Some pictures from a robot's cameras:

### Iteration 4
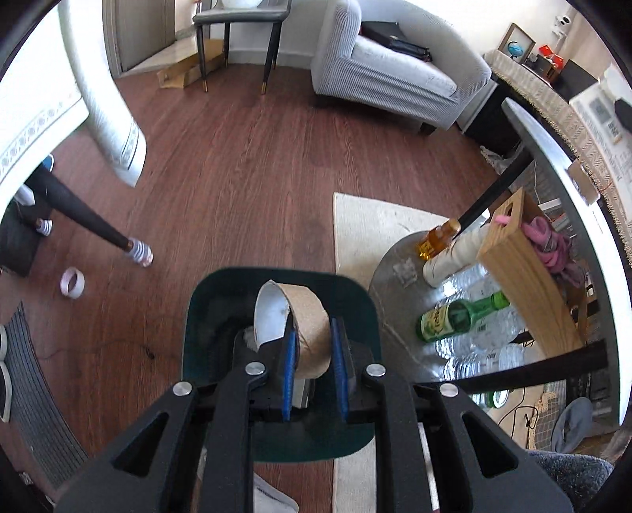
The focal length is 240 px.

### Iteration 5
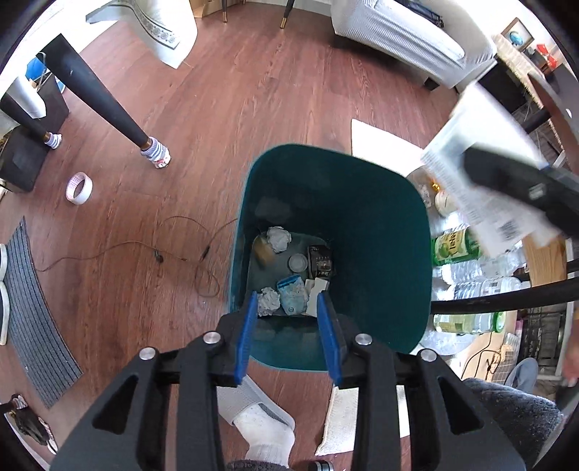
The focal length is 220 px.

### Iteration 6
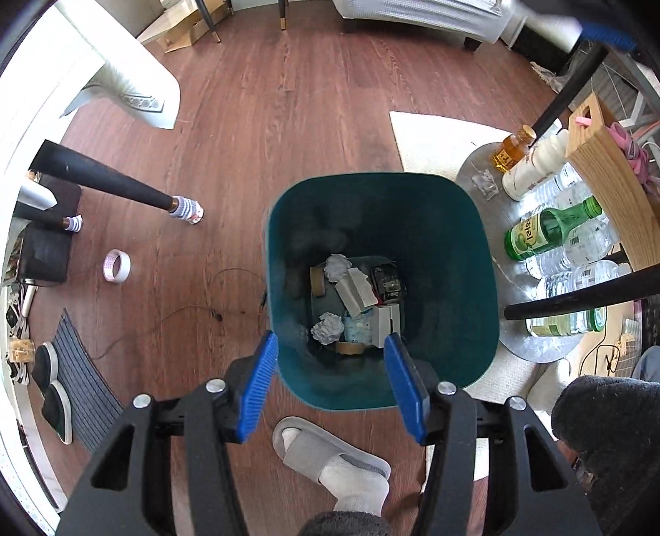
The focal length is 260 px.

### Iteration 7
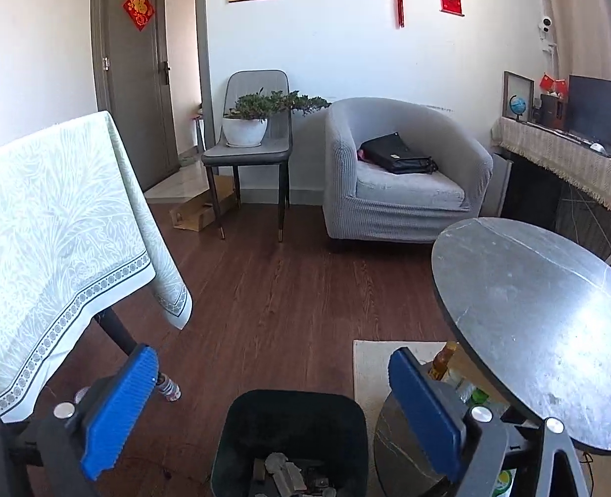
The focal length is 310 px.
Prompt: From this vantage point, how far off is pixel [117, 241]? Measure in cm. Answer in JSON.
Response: {"value_cm": 38.9}

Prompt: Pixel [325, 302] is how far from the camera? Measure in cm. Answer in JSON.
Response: {"value_cm": 108.9}

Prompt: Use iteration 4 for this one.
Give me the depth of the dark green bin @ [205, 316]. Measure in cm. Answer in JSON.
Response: {"value_cm": 29.0}

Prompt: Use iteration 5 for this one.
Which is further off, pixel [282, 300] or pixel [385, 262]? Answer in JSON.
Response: {"value": "pixel [282, 300]"}

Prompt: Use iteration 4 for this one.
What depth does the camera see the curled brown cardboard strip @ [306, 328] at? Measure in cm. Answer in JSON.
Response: {"value_cm": 11.3}

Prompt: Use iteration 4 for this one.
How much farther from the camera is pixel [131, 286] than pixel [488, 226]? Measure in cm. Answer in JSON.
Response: {"value_cm": 14.9}

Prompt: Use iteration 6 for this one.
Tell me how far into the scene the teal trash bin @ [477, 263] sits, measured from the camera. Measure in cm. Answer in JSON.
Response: {"value_cm": 24.9}

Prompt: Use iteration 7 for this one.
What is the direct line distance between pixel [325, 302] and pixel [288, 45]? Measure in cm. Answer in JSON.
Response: {"value_cm": 135.1}

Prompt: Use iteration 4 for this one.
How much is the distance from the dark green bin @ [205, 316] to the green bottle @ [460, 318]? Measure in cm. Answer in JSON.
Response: {"value_cm": 38.3}

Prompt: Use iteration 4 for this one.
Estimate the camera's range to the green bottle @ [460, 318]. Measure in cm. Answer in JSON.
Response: {"value_cm": 33.5}

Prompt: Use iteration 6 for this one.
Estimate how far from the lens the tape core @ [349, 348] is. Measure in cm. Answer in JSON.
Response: {"value_cm": 45.6}

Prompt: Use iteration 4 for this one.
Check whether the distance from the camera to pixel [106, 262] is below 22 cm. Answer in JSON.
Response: {"value": false}

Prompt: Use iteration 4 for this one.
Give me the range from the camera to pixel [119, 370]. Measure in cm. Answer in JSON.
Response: {"value_cm": 39.3}

